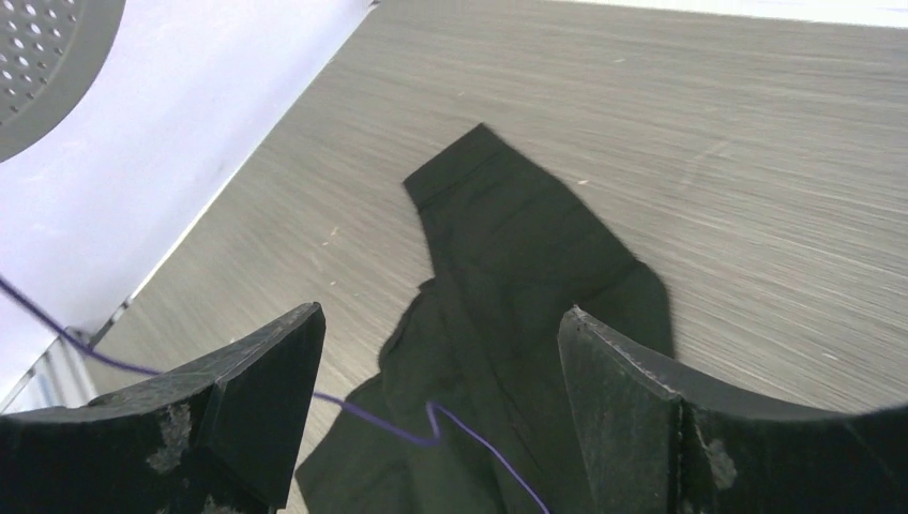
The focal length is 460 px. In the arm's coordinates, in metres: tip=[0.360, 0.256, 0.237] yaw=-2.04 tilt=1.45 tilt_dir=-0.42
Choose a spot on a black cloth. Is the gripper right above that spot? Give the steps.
Black cloth: at (531, 259)
Where the gripper would land: (569, 445)
Error right in the image: about -0.009 m
Error up in the image: about 0.148 m
Image right, in the arm's axes = (cos(yaw), sin(yaw)) = (cos(-2.04), sin(-2.04)) = (-0.452, -0.892)
Image up, in the arm's axes = (-sin(yaw), cos(yaw)) = (0.892, -0.452)
Move = error right * image right + error up * image up = -0.009 * (-0.452, -0.892) + 0.148 * (0.892, -0.452) = (0.136, -0.059) m
Goal = tip + move = (0.360, 0.256) + (0.136, -0.059) = (0.496, 0.197) m
Distance to move = sqrt(0.136^2 + (-0.059)^2) = 0.148 m
Lined up (within 0.02 m)? 0.148 >= 0.02, so no
